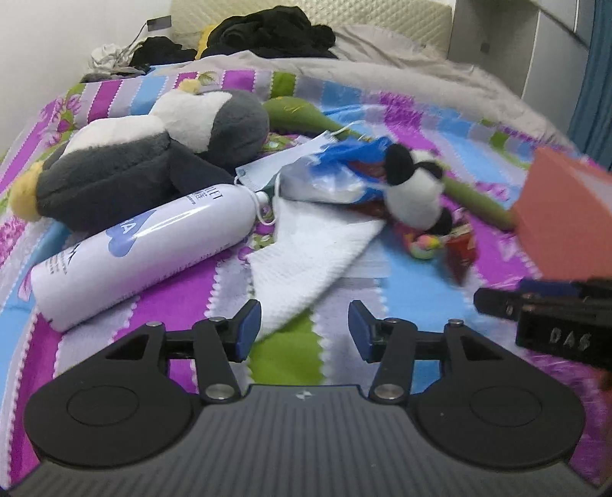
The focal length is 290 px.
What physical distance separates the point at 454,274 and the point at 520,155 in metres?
0.506

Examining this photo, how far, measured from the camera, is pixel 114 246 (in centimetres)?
18.1

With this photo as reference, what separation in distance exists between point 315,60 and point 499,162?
0.478 m

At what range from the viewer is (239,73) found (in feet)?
1.597

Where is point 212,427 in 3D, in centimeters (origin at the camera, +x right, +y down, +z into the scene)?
(-1.9, 3.8, 4.6)

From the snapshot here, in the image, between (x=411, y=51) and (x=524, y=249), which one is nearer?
(x=524, y=249)

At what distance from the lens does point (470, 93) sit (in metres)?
0.556

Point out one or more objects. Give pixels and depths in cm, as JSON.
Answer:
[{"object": "quilted headboard", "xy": [313, 11], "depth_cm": 133.2}]

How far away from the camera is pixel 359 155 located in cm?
28.0

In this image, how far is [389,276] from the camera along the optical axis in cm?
23.9

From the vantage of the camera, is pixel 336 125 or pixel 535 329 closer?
pixel 535 329

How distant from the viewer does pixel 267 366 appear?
0.529 feet

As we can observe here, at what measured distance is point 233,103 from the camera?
0.291 m

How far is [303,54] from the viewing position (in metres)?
0.736

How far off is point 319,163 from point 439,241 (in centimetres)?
13.2

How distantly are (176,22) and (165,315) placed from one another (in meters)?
1.902

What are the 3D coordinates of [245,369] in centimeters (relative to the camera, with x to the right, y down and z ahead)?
(-3.6, 7.7, 15.6)

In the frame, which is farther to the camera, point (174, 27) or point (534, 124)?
point (174, 27)
